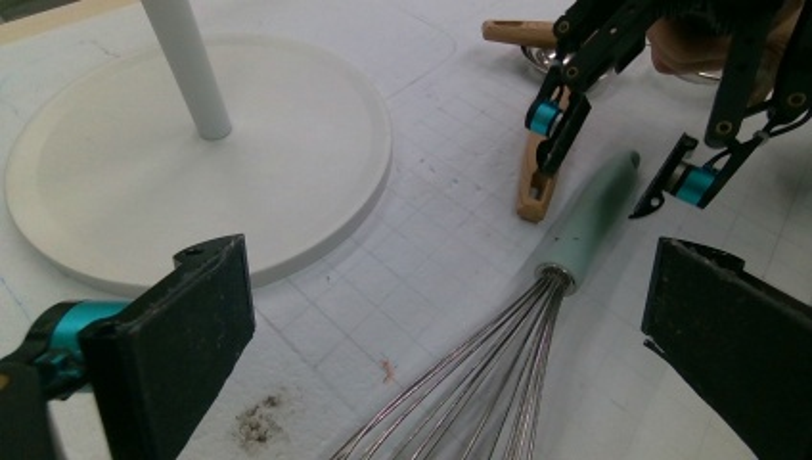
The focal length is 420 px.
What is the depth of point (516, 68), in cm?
32.5
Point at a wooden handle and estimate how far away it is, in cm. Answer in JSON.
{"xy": [514, 33], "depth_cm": 30.7}
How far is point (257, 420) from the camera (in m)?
0.164
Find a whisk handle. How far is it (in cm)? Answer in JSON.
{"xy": [602, 200], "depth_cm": 21.5}
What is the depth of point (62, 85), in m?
0.273
